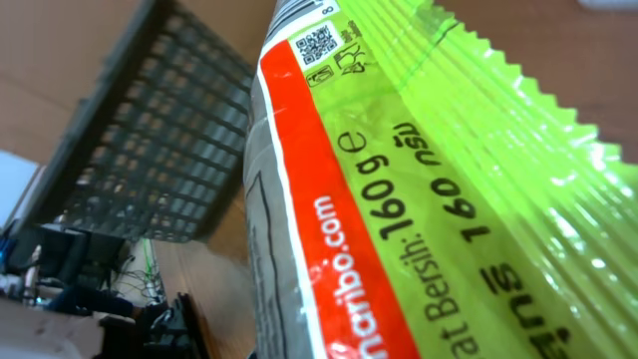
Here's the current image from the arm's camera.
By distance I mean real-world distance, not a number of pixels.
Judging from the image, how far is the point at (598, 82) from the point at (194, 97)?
490 mm
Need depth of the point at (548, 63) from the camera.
314 mm
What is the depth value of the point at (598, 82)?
277 mm
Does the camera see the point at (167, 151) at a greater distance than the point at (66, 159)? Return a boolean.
true
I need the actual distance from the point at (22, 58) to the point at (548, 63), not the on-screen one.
768 mm
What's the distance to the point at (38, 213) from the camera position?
428 mm
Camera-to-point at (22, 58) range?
545 mm
